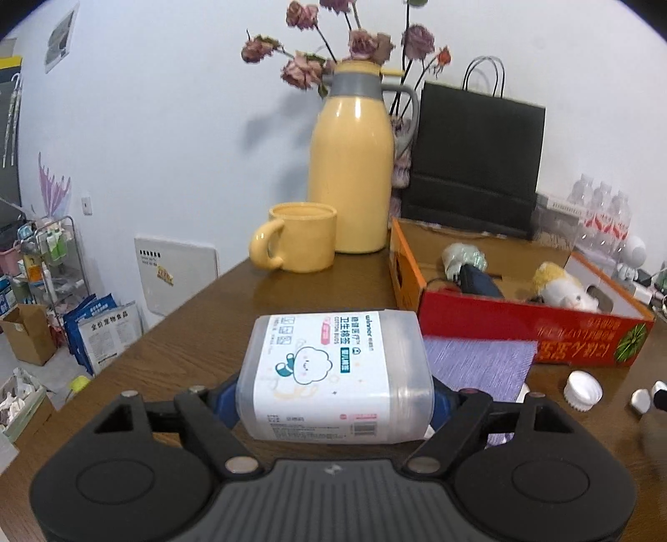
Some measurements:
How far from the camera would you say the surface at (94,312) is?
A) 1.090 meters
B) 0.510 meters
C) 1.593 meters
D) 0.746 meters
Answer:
A
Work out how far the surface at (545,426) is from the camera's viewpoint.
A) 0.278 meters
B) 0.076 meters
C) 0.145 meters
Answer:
B
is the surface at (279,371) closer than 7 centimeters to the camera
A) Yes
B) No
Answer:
B
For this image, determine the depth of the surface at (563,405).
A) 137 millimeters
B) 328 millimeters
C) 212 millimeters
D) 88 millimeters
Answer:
C
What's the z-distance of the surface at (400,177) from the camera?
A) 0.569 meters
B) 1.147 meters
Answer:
A
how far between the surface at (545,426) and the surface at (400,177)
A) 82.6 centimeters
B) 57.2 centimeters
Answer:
B
